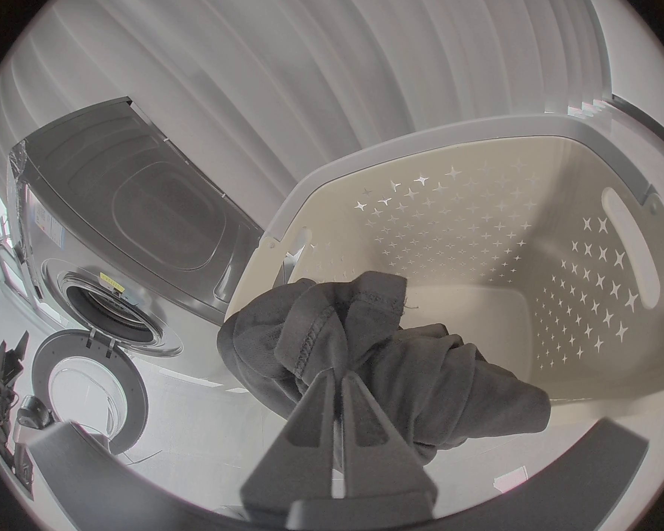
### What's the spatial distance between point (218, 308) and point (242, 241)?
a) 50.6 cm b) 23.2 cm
b

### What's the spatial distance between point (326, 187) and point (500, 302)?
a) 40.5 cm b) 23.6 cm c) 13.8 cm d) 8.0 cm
a

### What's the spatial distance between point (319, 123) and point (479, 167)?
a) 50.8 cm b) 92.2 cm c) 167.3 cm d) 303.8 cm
a

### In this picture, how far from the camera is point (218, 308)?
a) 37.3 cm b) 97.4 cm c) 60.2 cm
a

